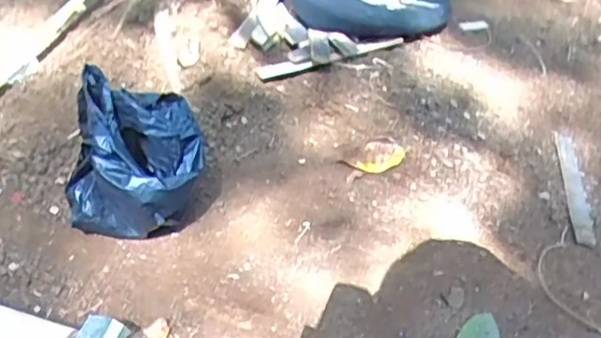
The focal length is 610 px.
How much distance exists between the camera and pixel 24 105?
897 mm

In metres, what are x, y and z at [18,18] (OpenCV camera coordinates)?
(-0.498, -0.266, 1.068)

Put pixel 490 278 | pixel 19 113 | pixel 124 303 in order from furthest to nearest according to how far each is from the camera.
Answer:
pixel 19 113 → pixel 490 278 → pixel 124 303

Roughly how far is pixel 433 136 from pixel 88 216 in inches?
19.66

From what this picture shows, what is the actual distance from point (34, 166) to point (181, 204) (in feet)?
0.782

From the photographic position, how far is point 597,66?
1.257m

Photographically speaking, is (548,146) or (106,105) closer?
(106,105)

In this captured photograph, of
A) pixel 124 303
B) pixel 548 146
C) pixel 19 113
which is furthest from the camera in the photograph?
pixel 548 146

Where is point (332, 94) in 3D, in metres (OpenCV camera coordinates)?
(0.050, -0.116, 0.944)

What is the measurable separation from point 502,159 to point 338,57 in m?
0.303

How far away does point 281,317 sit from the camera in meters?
0.674

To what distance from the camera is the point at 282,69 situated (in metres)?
0.958

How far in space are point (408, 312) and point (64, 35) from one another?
0.722 m

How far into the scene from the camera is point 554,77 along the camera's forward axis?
1.175m

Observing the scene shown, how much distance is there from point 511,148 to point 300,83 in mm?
345

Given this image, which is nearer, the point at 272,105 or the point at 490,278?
the point at 490,278

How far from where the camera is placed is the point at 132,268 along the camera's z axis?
2.326ft

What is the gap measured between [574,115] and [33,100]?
0.894 m

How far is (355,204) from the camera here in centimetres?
79.4

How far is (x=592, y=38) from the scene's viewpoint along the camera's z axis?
1356mm

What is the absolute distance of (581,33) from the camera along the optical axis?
1.356 meters

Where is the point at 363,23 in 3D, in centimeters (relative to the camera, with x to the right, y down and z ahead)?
(10.3, -23.8, 99.4)
